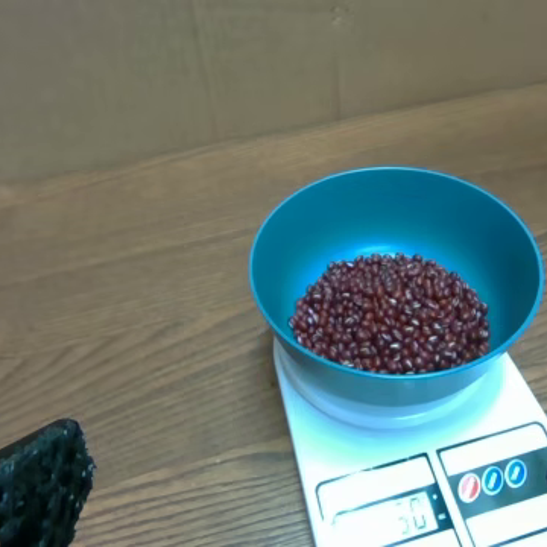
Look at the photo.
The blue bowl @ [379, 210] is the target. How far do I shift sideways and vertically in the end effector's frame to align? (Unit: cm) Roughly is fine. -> 3 centimetres to the right, 4 centimetres down
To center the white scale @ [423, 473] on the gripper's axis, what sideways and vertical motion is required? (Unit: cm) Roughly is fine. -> 5 centimetres to the right, 15 centimetres down
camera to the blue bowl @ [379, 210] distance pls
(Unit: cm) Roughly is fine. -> ~36 centimetres
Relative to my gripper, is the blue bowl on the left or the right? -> right
